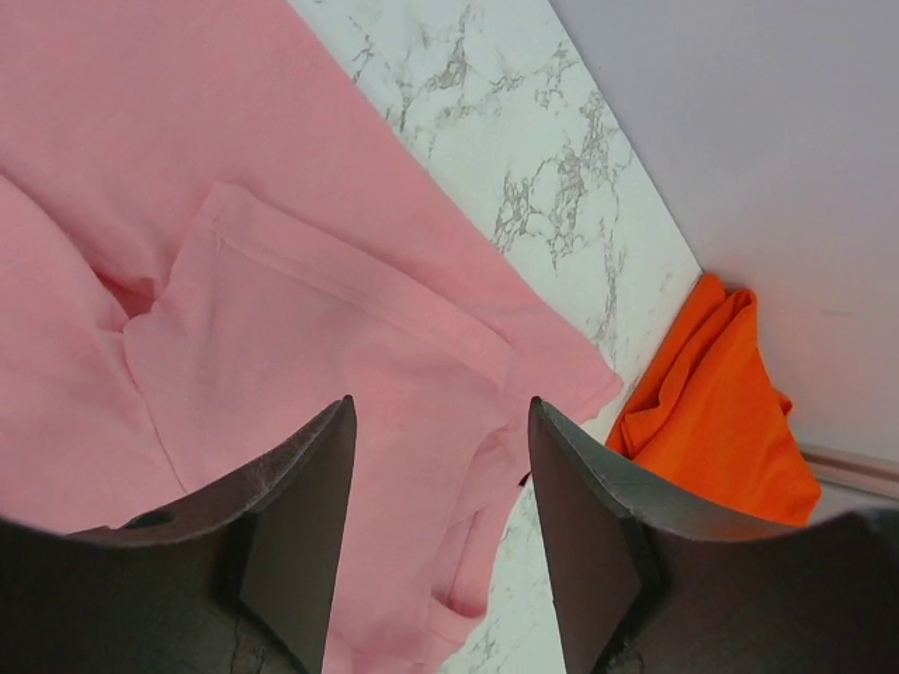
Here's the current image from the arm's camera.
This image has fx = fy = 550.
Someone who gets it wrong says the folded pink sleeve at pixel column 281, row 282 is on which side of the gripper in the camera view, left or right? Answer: right
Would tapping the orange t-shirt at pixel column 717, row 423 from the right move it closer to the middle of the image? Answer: yes
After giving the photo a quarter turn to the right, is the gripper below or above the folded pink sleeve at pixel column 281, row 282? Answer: below
